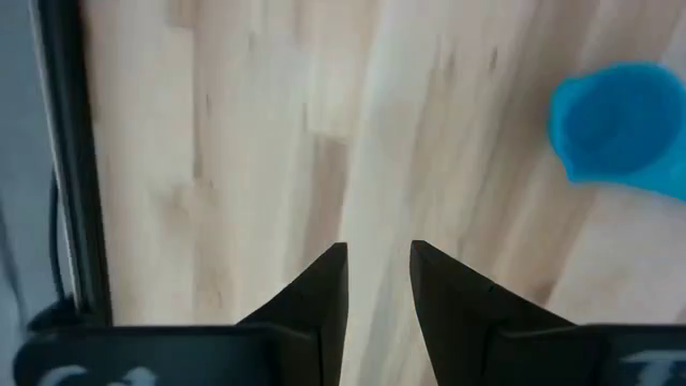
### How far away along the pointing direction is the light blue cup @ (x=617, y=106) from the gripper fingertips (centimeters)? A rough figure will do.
12

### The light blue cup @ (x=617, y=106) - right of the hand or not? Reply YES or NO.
YES

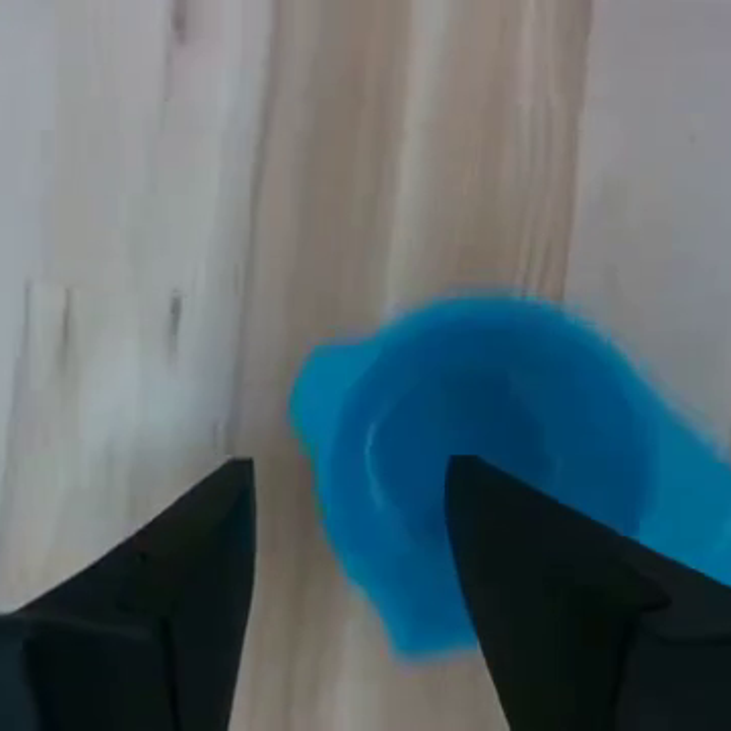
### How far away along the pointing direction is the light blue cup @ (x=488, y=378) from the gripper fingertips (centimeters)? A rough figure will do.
3

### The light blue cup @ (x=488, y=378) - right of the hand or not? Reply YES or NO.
YES

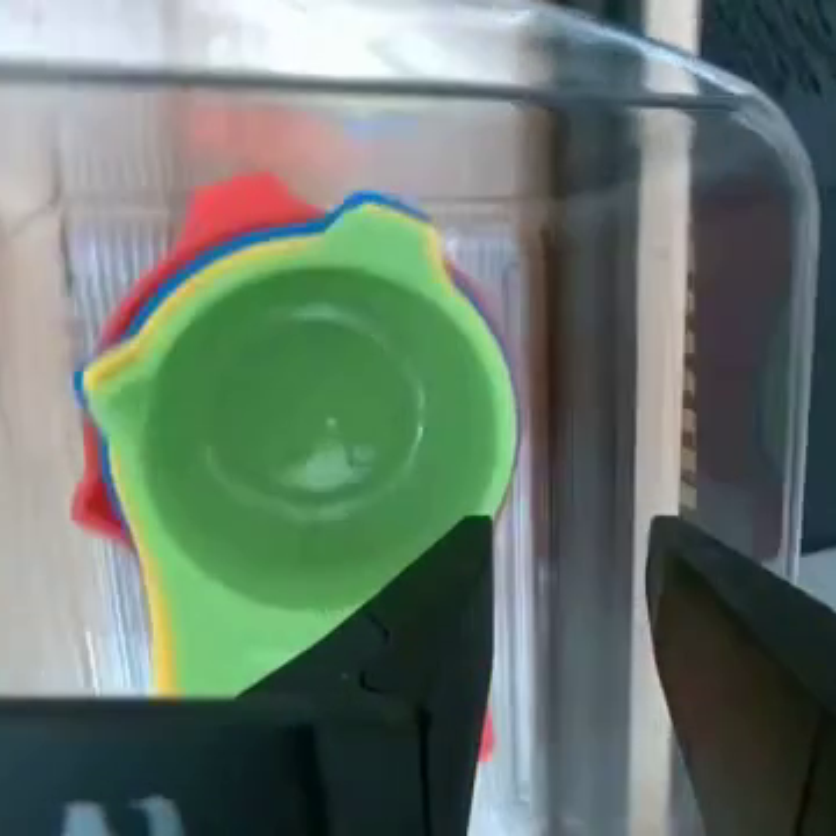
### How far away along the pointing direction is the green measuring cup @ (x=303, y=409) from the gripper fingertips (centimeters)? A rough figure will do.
4

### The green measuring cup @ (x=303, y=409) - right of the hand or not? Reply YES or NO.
NO

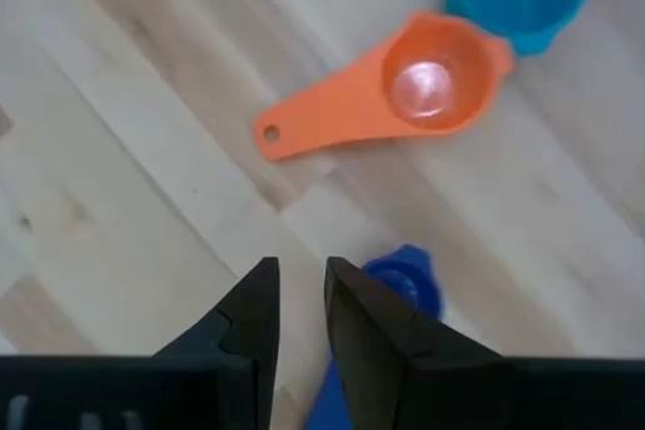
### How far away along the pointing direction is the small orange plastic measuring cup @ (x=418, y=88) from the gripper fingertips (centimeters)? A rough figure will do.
13

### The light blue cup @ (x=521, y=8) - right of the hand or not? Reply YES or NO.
YES

